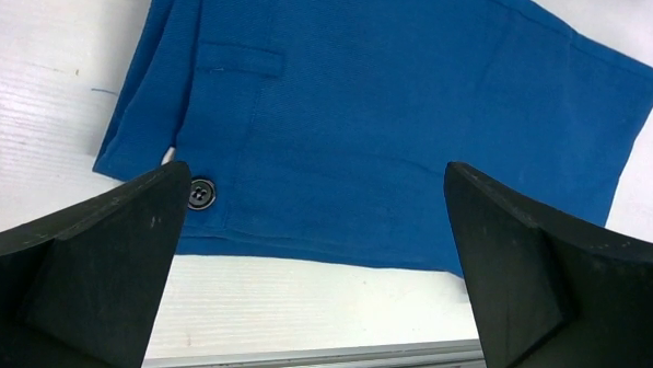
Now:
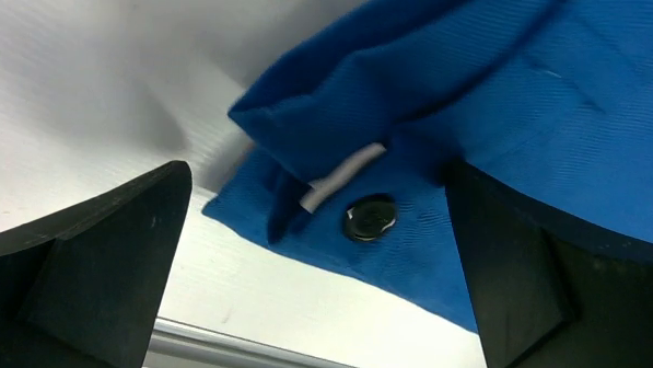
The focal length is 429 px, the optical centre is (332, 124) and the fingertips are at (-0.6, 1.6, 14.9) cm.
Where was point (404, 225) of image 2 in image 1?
[225, 190]
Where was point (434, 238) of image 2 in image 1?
[256, 192]
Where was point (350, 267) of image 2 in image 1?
[202, 226]
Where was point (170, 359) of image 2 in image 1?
out of view
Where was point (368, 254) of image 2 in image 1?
[210, 215]
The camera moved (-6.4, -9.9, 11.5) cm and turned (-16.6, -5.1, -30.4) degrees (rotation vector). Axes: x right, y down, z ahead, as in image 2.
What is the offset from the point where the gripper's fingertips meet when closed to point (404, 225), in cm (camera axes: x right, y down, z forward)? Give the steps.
In image 1: (225, 190)
Lens distortion: small
Corrected for the turn = (225, 190) rotated by (16.6, 5.1, 30.4) degrees = (276, 17)
Shift in y = 17 - 225 = -208 px
Pixels from centre = 17 - 124 = -107 px
Depth = (focal length × move down - pixels from centre × move ahead) / shift = (429 × (-9.9) - (-107) × 11.5) / (-208) = (-4247.1 - (-1230.5)) / (-208) = -3016.6 / (-208) = 14.5 cm
Right of the camera = (x - centre x) × depth / focal length = (404 - 332) × 14.5 / 429 = 2.4 cm
Down from the camera = (y - centre y) × depth / focal length = (225 - 124) × 14.5 / 429 = 3.4 cm
Offset = (right, down, depth) - fingertips = (2.4, 3.4, 14.5) - (-0.6, 1.6, 14.9) = (3.0, 1.8, -0.4) cm
Would the fingertips close on that exact spot? maybe
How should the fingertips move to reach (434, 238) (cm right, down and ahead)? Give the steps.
In image 1: (256, 192)
Lens distortion: small
Corrected for the turn = (256, 192) rotated by (16.6, 5.1, 30.4) degrees = (302, 35)
Shift in y = 35 - 238 = -203 px
Pixels from centre = 35 - 124 = -89 px
Depth = (focal length × move down - pixels from centre × move ahead) / shift = (429 × (-9.9) - (-89) × 11.5) / (-203) = (-4247.1 - (-1023.5)) / (-203) = -3223.6 / (-203) = 15.9 cm
Right of the camera = (x - centre x) × depth / focal length = (434 - 332) × 15.9 / 429 = 3.8 cm
Down from the camera = (y - centre y) × depth / focal length = (238 - 124) × 15.9 / 429 = 4.2 cm
Offset = (right, down, depth) - fingertips = (3.8, 4.2, 15.9) - (-0.6, 1.6, 14.9) = (4.4, 2.6, 1.0) cm
Would the fingertips close on that exact spot? no
